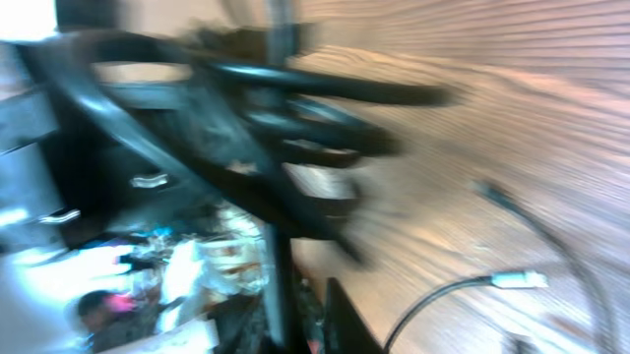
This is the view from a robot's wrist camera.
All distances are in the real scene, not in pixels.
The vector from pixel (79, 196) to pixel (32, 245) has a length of 1 in.
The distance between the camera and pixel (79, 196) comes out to 5 in.
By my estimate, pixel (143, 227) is 6 in from the camera.
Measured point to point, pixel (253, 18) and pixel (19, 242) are 29 in apart.
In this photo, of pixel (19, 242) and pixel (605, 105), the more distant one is pixel (605, 105).
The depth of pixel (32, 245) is 5 in.
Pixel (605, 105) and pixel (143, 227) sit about 11 in from each other.
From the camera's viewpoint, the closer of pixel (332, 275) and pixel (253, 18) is pixel (332, 275).
